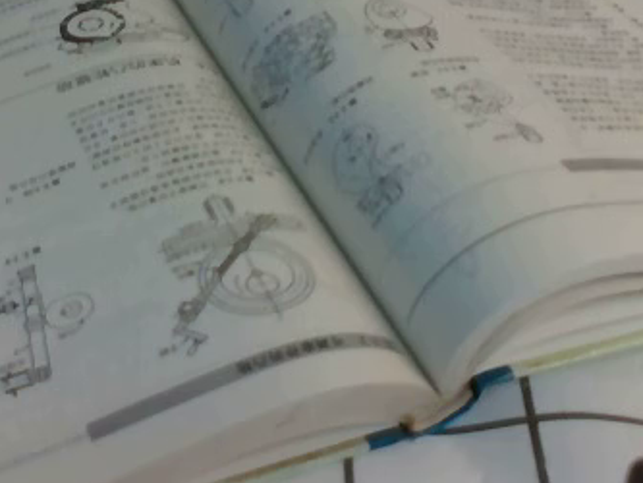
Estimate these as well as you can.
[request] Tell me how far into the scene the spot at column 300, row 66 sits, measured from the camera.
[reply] 38.4 centimeters or so.
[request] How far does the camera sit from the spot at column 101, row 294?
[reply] Looks like 32.3 centimeters.
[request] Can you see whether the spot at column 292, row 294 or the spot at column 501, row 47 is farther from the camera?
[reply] The spot at column 501, row 47 is further.
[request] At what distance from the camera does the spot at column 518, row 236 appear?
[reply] The camera is 31.3 centimeters from the spot at column 518, row 236.
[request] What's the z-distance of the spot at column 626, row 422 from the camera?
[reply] About 31.7 centimeters from the camera.
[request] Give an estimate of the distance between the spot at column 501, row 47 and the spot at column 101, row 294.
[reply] Roughly 16.1 centimeters in a straight line.
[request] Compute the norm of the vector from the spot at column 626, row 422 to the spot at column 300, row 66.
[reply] I'd say 15.2 centimeters.
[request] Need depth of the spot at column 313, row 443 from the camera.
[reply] It's about 30.2 centimeters away.
